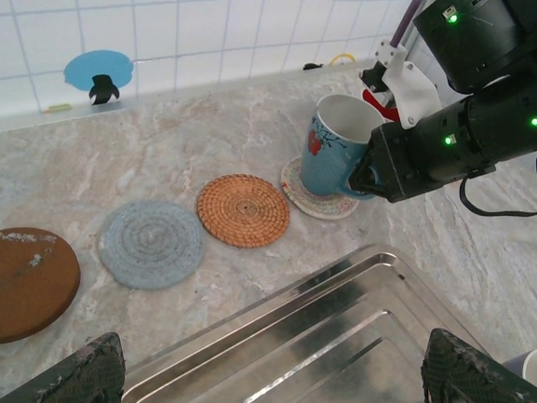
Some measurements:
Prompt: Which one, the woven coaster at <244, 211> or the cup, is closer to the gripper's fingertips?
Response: the woven coaster

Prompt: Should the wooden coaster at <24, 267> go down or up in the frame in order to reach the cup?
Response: up

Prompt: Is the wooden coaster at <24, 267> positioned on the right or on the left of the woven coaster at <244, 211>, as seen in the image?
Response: left

